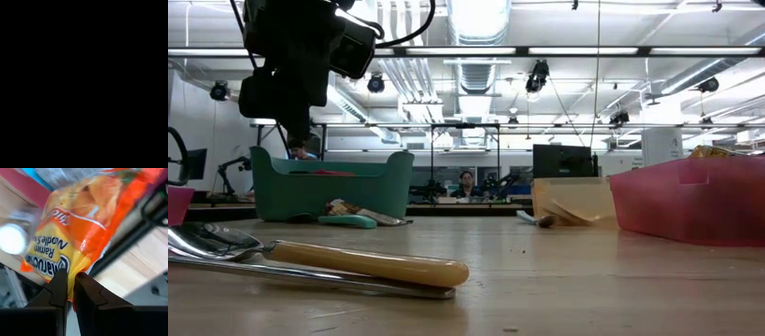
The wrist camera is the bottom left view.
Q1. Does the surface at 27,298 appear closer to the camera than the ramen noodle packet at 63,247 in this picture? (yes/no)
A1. no

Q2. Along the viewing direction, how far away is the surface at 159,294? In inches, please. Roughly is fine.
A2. 73 inches

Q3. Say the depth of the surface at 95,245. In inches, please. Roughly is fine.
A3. 4 inches

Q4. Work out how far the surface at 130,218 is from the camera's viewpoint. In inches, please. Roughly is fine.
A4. 11 inches

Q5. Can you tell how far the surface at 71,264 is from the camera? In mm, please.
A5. 96 millimeters

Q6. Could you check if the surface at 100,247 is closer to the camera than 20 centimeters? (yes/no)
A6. yes

